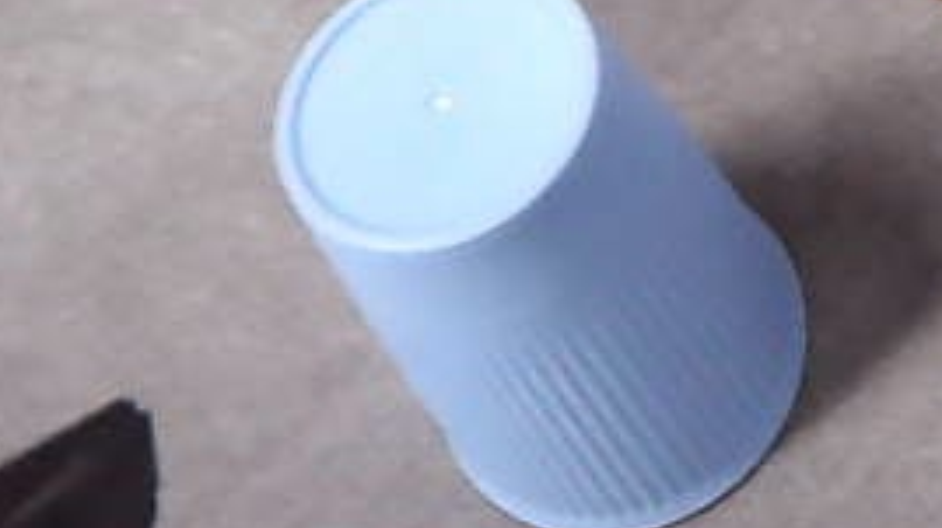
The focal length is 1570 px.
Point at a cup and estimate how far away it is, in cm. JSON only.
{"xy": [537, 243], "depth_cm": 24.6}
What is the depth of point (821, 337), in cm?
33.0
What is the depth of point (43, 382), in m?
0.37
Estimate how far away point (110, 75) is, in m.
0.42
